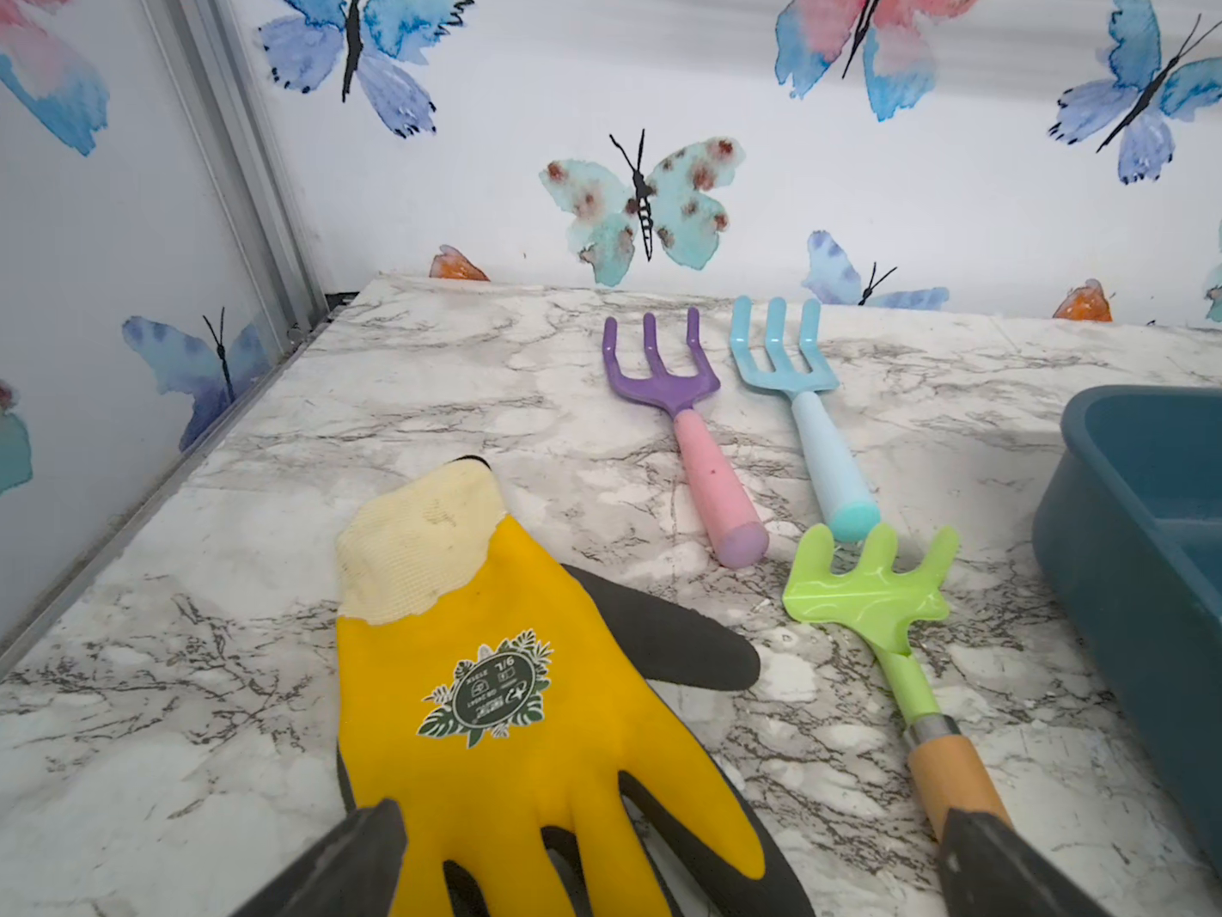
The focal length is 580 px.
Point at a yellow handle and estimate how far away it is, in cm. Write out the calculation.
Location: (949, 772)
Edges: (922, 804), (988, 775)
Size in pixels = sqrt((988 - 922)^2 + (804 - 775)^2) = 72 px
Actual size ≈ 2.2 cm
Depth = focal length * actual size / size in pixels = 580 * 2.2 / 72 = 17.7 cm
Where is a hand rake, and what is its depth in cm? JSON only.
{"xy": [840, 486], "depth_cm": 28.4}
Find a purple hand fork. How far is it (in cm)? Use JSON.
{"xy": [737, 532], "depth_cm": 25.4}
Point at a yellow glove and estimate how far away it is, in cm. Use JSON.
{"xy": [502, 718], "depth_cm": 18.5}
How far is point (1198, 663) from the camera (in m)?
0.18
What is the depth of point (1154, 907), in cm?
18.0
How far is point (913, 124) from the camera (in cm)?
42.3
